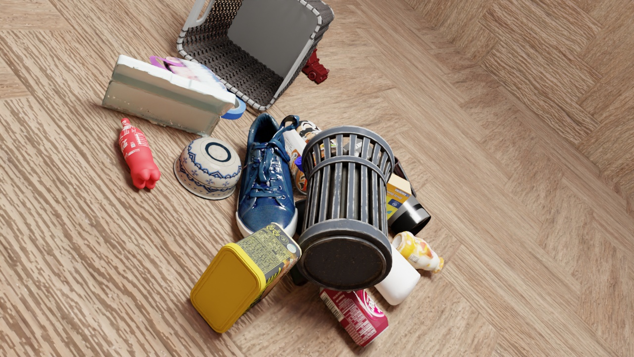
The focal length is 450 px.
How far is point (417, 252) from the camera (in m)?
0.892
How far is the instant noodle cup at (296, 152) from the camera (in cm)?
93.1
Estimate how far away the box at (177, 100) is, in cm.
79.0
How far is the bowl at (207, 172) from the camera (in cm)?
78.9
